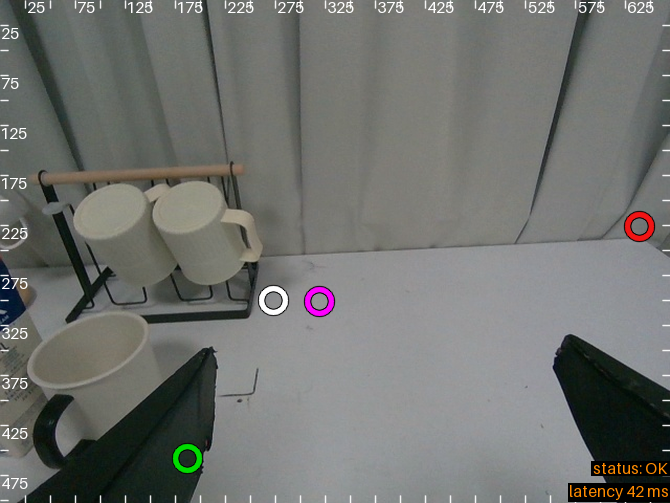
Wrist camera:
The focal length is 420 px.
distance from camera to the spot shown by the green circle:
3.3 inches.
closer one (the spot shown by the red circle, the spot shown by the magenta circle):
The spot shown by the magenta circle.
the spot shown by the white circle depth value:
21.7 inches.
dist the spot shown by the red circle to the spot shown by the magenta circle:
20.7 inches.
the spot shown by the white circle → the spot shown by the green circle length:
18.6 inches.
